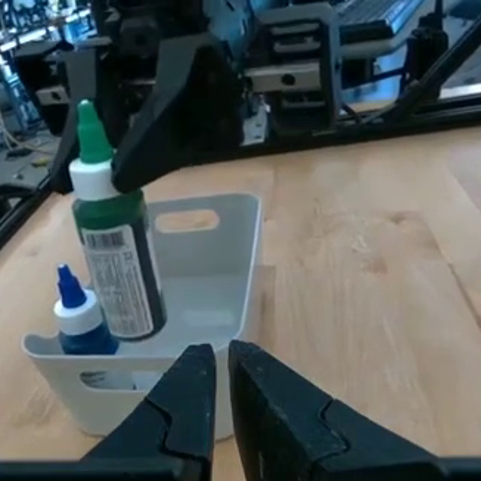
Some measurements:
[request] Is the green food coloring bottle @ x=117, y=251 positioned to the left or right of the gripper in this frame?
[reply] Left
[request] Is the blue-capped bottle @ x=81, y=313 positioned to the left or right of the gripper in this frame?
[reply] Left
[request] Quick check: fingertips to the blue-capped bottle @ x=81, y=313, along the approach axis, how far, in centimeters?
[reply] Approximately 15.7cm
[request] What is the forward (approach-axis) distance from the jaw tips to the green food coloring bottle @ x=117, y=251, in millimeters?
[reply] Approximately 116mm
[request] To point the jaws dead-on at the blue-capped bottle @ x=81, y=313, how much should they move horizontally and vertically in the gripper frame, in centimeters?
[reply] Left 6.3cm and down 6.2cm
